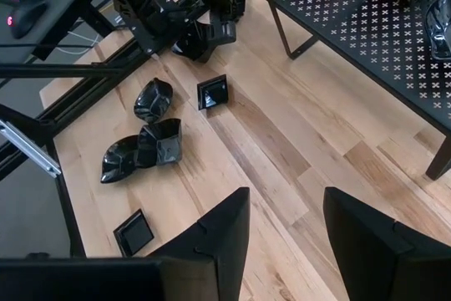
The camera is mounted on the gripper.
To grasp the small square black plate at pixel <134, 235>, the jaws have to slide left.
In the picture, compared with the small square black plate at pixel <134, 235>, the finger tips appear higher.
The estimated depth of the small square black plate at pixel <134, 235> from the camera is 45 cm.
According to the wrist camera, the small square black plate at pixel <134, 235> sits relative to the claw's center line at 24 cm down.
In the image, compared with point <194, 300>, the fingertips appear higher.
